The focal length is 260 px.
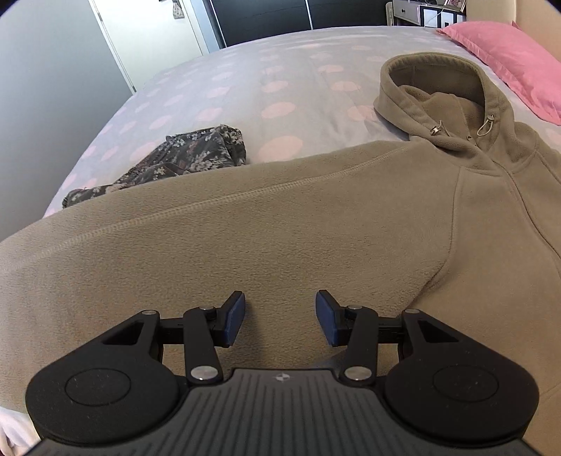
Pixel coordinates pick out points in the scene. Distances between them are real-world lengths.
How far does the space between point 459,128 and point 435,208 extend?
0.21 metres

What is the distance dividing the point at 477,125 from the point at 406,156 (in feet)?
0.69

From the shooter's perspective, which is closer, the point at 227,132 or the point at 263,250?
the point at 263,250

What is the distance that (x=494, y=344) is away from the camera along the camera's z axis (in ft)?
0.50

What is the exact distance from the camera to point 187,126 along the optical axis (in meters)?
0.54

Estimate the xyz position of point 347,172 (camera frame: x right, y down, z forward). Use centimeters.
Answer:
(6.3, -6.2, 24.8)

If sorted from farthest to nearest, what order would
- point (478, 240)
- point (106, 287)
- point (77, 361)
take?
point (478, 240)
point (106, 287)
point (77, 361)

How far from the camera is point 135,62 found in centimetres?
168.4

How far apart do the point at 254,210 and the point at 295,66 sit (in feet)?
2.14

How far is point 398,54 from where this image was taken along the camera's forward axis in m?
0.64

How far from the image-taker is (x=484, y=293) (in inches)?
7.08

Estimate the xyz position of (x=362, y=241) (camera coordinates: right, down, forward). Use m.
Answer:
(0.063, 0.005, 0.203)

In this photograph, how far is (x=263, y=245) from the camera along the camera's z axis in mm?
188

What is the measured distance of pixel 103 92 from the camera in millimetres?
1511

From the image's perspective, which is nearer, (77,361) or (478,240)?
(77,361)

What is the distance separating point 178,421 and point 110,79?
8.190 feet

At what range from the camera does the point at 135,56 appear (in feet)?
5.36

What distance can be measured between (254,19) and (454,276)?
227.6 centimetres

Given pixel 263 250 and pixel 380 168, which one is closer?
pixel 263 250

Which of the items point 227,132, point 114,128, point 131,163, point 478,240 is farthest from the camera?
point 114,128

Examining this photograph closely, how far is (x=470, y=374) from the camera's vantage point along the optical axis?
50 mm

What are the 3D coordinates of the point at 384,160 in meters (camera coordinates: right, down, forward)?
(0.111, -0.082, 0.264)

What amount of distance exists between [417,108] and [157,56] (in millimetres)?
2303
